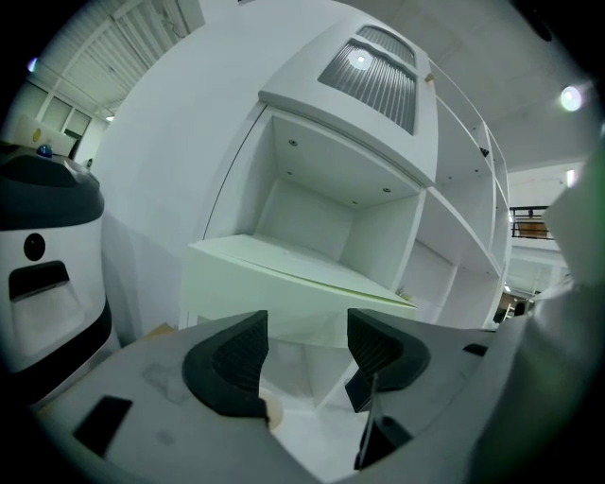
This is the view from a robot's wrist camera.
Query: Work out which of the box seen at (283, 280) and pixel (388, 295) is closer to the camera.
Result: Going with the box seen at (283, 280).
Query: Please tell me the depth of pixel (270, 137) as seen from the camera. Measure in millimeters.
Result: About 185 millimeters from the camera.
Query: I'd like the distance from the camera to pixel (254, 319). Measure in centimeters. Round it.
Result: Approximately 7 centimeters.
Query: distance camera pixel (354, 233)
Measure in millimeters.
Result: About 382 millimeters.
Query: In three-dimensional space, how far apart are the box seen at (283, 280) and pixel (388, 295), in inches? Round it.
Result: Just about 4 inches.
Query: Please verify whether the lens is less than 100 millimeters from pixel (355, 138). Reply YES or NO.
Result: NO
